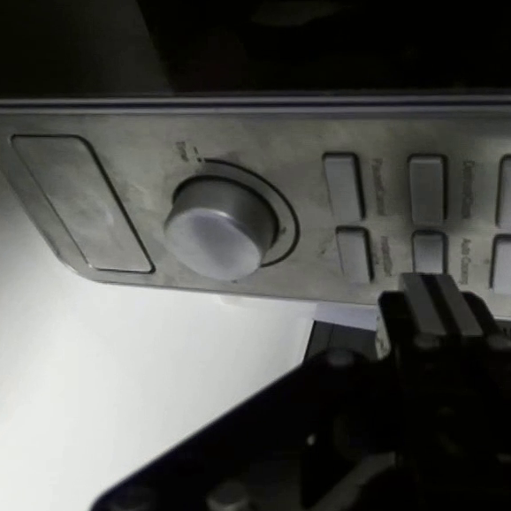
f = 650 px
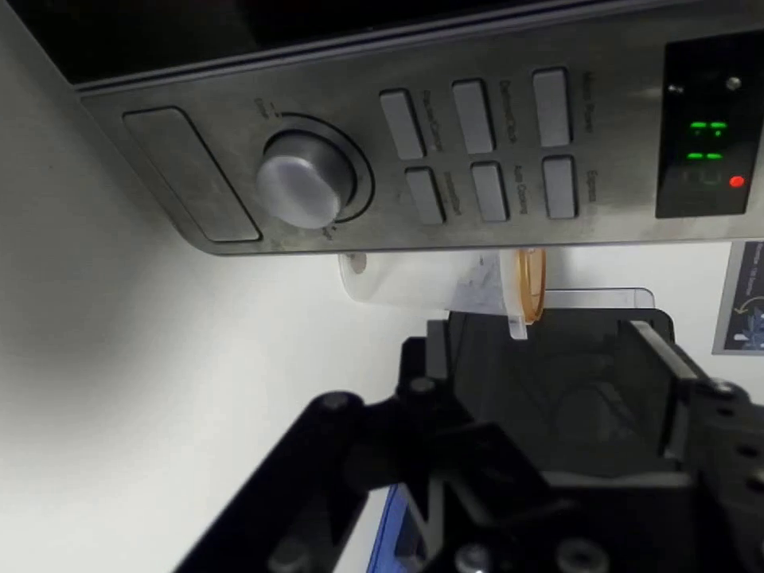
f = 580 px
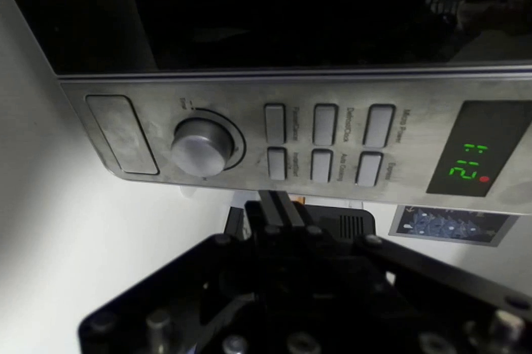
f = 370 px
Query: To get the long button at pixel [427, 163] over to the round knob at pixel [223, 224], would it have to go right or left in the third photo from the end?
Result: left
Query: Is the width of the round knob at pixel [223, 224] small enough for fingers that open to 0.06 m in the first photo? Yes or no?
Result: Yes.
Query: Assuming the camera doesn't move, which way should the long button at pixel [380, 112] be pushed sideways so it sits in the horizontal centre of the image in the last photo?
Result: left
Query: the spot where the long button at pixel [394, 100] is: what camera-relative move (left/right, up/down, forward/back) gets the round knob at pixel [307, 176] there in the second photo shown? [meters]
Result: 0.027 to the right; 0.018 up; 0.015 back
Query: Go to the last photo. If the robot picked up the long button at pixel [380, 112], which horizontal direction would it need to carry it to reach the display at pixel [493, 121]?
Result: right
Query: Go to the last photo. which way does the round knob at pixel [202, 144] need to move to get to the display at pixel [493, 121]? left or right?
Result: right
